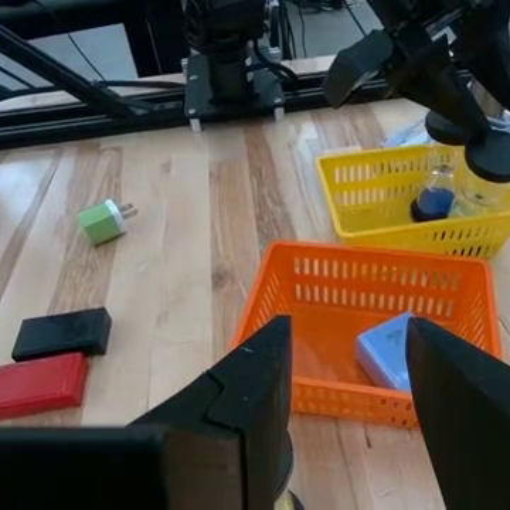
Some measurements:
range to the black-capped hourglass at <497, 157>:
31 cm
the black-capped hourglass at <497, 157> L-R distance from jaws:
right: 12 cm
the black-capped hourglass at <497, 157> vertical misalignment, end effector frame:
up: 1 cm
